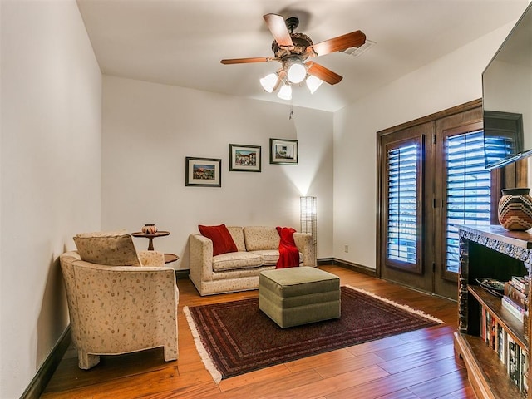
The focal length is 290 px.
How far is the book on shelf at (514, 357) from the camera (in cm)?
152.5
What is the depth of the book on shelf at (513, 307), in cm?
157.9
